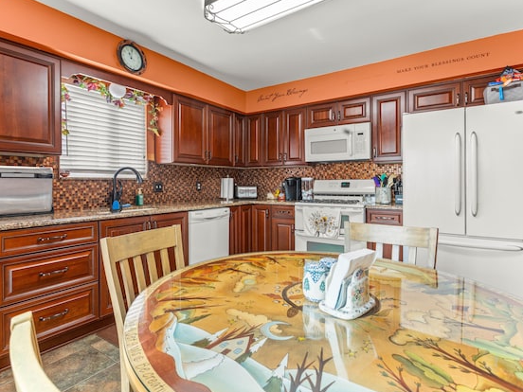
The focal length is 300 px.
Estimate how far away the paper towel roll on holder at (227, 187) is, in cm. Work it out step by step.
Opposite edges: (227, 176), (227, 200)
Actual size ≈ 33.3 cm
Apparent size = 200 − 176 = 24 px
Distance from the camera = focal length × actual size ÷ apparent size = 300 × 33.3 ÷ 24 = 416.2 cm
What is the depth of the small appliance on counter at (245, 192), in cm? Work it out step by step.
Opposite edges: (234, 192), (257, 192)
Actual size ≈ 33.5 cm
Apparent size = 257 − 234 = 23 px
Distance from the camera = focal length × actual size ÷ apparent size = 300 × 33.5 ÷ 23 = 437.0 cm
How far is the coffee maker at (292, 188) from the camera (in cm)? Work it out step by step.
Opposite edges: (292, 176), (292, 201)
Actual size ≈ 33.5 cm
Apparent size = 201 − 176 = 25 px
Distance from the camera = focal length × actual size ÷ apparent size = 300 × 33.5 ÷ 25 = 402.0 cm
